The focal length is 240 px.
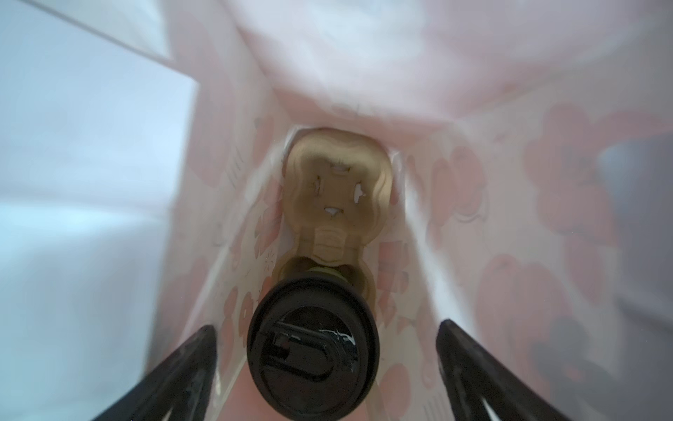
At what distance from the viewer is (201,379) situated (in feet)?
0.272

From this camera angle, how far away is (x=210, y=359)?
0.292ft

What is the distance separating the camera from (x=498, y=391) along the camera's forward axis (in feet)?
0.206

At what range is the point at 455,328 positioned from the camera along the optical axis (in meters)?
0.085

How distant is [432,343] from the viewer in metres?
0.154

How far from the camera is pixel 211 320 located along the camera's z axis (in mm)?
127

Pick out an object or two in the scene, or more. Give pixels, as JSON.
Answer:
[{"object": "brown pulp carrier", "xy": [339, 189]}]

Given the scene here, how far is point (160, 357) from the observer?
3.73 inches

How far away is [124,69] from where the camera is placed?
0.060m
